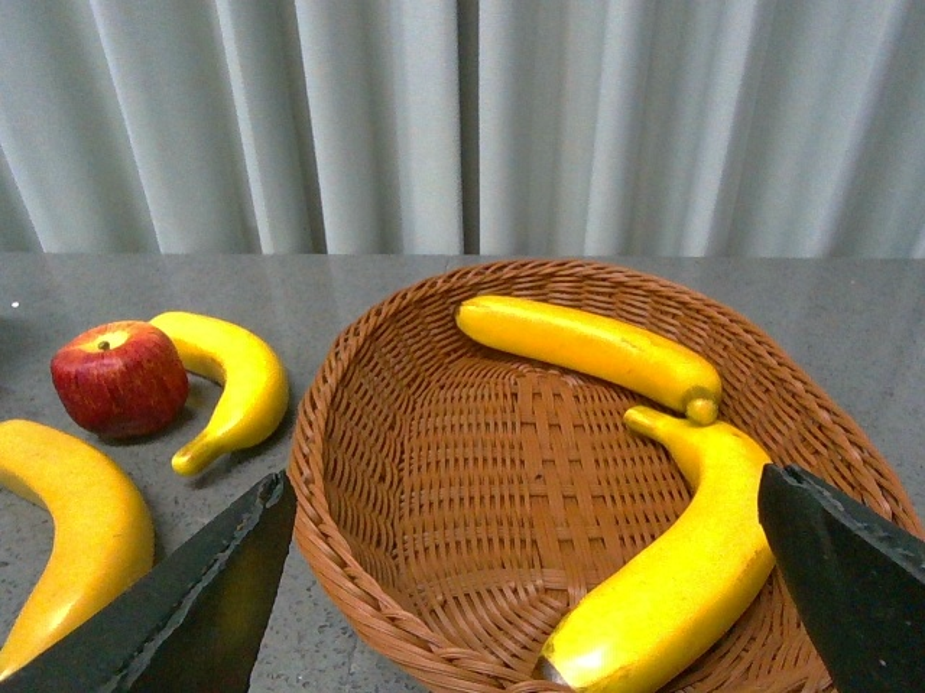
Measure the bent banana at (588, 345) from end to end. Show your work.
True span ≈ 17.6 cm
Edge pixels: (465, 300), (720, 394)
Span in the image = √((720 − 465)² + (394 − 300)²) = 272 px
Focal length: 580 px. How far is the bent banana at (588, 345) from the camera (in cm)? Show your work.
Depth = focal length × true span / span in the image = 580 × 17.6 / 272 = 37.5 cm
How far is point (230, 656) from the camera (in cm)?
7.9
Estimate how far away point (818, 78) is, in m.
0.57
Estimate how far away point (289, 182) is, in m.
0.63
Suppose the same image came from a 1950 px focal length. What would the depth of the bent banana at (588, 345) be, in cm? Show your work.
Depth = focal length × true span / span in the image = 1950 × 17.6 / 272 = 126.2 cm
